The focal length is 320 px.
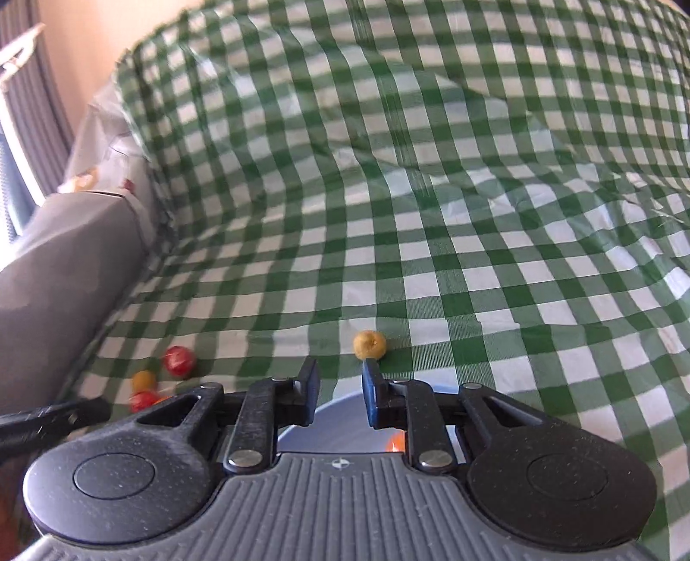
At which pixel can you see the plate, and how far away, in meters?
(345, 421), 0.203 meters

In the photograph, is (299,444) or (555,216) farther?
(555,216)

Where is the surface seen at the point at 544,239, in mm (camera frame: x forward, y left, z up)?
(318, -236, 58)

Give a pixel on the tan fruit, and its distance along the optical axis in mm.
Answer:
(370, 343), 256 mm

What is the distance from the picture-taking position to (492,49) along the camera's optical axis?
1.165 feet

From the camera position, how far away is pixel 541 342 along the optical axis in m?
0.229

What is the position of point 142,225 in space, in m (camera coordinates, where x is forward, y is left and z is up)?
(0.425, 0.305, 0.098)

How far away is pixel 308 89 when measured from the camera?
1.380 feet

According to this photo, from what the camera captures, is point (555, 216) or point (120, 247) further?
point (120, 247)

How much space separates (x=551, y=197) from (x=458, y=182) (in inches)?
4.88

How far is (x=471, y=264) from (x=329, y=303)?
0.151 m

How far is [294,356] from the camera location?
0.920ft

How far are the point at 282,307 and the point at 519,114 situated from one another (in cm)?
42.9

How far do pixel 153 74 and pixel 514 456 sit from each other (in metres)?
0.687

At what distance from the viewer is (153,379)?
0.271 metres

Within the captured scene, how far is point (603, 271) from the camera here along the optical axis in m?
0.263

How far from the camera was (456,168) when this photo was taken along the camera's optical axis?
0.398 meters

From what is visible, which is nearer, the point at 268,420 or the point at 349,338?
the point at 268,420

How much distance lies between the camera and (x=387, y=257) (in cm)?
35.3
